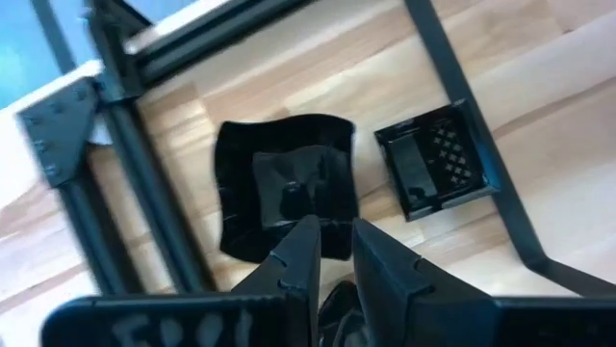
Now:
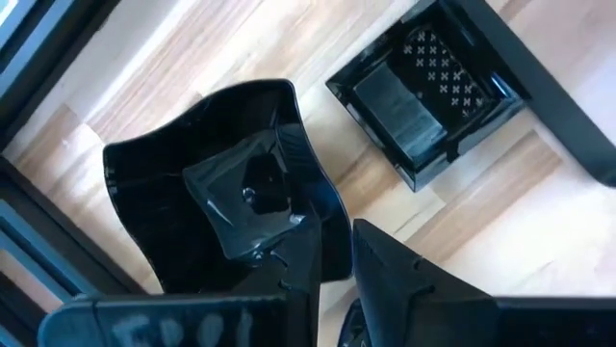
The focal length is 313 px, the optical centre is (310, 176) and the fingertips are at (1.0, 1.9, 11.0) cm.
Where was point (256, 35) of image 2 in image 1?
[338, 85]
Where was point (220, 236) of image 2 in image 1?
[263, 207]
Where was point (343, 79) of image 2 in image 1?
[384, 134]
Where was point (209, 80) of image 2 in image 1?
[295, 102]
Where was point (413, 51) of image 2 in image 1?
[435, 132]
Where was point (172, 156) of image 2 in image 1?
[255, 142]
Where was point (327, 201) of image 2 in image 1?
[348, 209]
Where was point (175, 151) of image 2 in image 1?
[259, 140]
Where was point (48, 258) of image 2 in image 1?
[149, 182]
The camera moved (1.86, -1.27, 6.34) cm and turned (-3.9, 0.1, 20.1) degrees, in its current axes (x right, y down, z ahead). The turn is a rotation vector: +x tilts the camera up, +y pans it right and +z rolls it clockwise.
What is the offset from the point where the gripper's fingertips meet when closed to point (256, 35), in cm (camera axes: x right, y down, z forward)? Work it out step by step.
In image 1: (338, 85)
Lens distortion: small
Corrected for the turn = (338, 85) rotated by (3.9, -0.1, -20.1) degrees = (301, 58)
Disparity in x = 301 - 256 = 45 px
Pixels from centre = 301 - 310 = -9 px
Depth = (focal length * move right - pixels from centre * move ahead) / disparity = (313 * 1.86 - (-9) * 6.34) / 45 = (582.18 - (-57.06)) / 45 = 639.24 / 45 = 14.2 cm
Right of the camera = (x - centre x) * depth / focal length = (256 - 310) * 14.2 / 313 = -2.4 cm
Down from the camera = (y - centre y) * depth / focal length = (35 - 176) * 14.2 / 313 = -6.4 cm
Offset = (right, down, depth) - fingertips = (-2.4, -6.4, 14.2) - (1.0, 1.9, 11.0) = (-3.4, -8.3, 3.2) cm
Between the fingers? no
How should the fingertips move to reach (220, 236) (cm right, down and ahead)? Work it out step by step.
In image 1: (263, 207)
Lens distortion: small
Corrected for the turn = (263, 207) rotated by (3.9, -0.1, -20.1) degrees = (272, 200)
Disparity in x = 272 - 220 = 52 px
Pixels from centre = 272 - 310 = -38 px
Depth = (focal length * move right - pixels from centre * move ahead) / disparity = (313 * 1.86 - (-38) * 6.34) / 52 = (582.18 - (-240.92)) / 52 = 823.1 / 52 = 15.8 cm
Right of the camera = (x - centre x) * depth / focal length = (220 - 310) * 15.8 / 313 = -4.5 cm
Down from the camera = (y - centre y) * depth / focal length = (236 - 176) * 15.8 / 313 = 3.0 cm
Offset = (right, down, depth) - fingertips = (-4.5, 3.0, 15.8) - (1.0, 1.9, 11.0) = (-5.5, 1.1, 4.8) cm
Between the fingers? no
